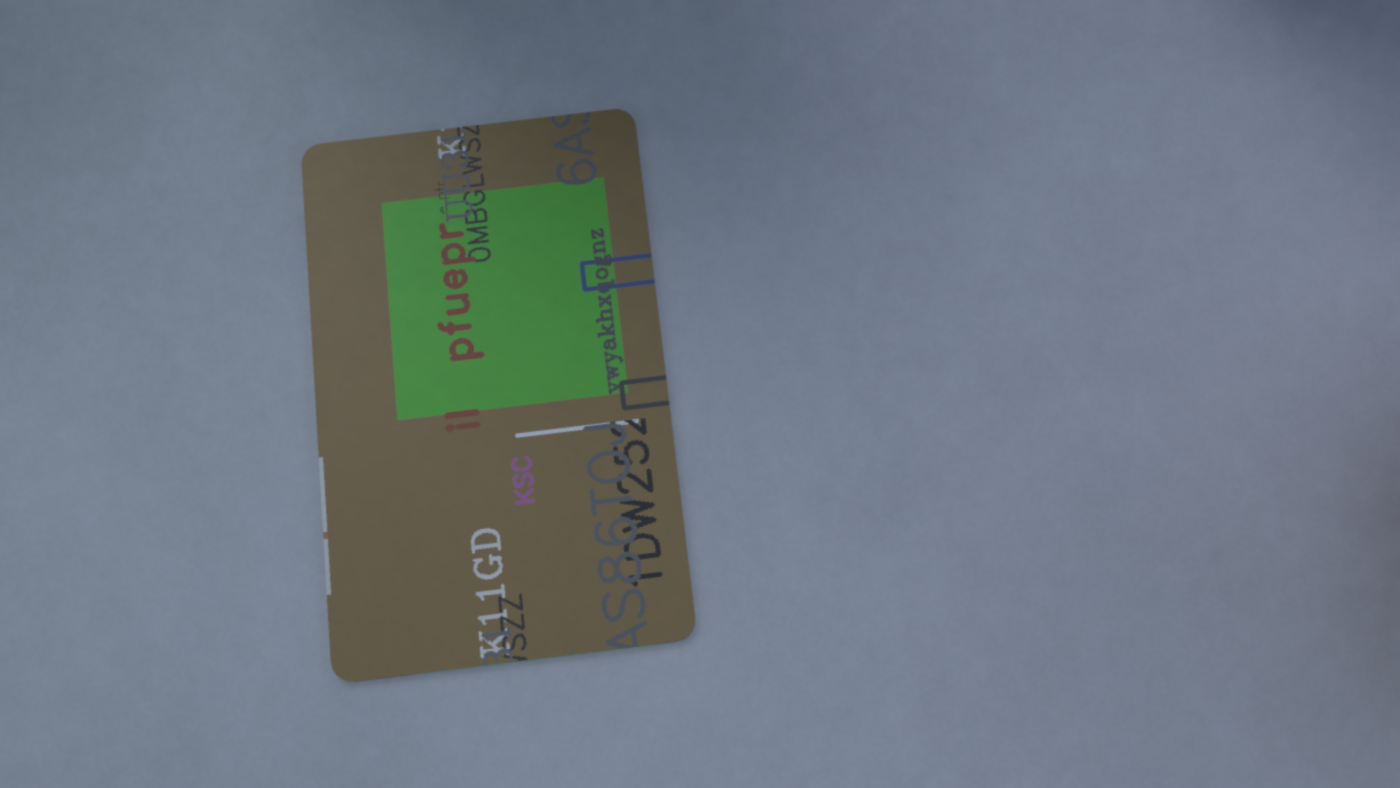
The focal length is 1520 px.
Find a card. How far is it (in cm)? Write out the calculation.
Pixel: (491, 398)
Edges: (451, 128), (515, 661)
Apparent size = sqrt((515 - 451)**2 + (661 - 128)**2) = 537 px
Real size ~ 8.6 cm
Distance = focal length * real size / apparent size = 1520 * 8.6 / 537 = 24.3 cm
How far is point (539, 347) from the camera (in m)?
0.236
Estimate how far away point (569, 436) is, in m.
0.232
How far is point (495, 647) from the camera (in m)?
0.224
